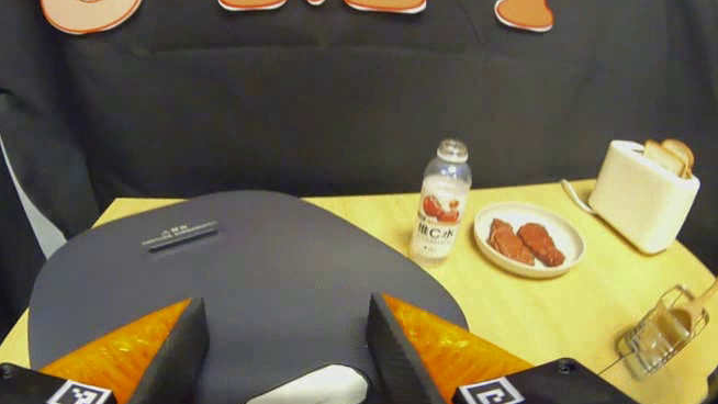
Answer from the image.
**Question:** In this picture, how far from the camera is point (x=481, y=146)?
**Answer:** 68.3 centimeters

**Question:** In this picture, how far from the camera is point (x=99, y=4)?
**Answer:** 40.4 centimeters

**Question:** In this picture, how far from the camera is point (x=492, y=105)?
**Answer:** 63.5 centimeters

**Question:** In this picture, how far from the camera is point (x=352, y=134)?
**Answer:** 63.0 centimeters

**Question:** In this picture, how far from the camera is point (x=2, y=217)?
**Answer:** 53.0 centimeters

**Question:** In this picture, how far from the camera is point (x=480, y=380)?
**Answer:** 9.1 centimeters

